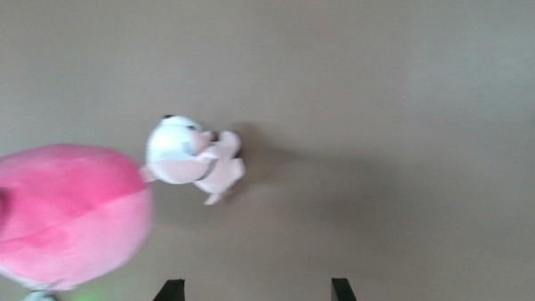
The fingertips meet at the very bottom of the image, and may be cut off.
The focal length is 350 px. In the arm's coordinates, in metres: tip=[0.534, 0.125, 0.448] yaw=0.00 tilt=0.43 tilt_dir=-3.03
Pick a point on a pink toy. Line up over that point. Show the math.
Pink toy: at (73, 204)
Where the gripper would land: (383, 161)
Offset right in the image ≈ -0.197 m
Offset up in the image ≈ 0.010 m, after correcting for the viewing angle (in raw pixels, the point is below the landing spot)
Image right, in the arm's axes = (cos(yaw), sin(yaw)) = (cos(0.00), sin(0.00)) = (1.000, 0.000)
Image up, in the arm's axes = (-sin(yaw), cos(yaw)) = (0.000, 1.000)
Move = offset right · image right + offset up · image up = -0.197 · (1.000, 0.000) + 0.010 · (0.000, 1.000) = (-0.197, 0.010) m
New position = tip + move = (0.534, 0.125) + (-0.197, 0.010) = (0.337, 0.135) m
Length of the move = √((-0.197)² + 0.010²) = 0.197 m
Lined up before moving (within 0.02 m)? 0.197 ≥ 0.02, so no
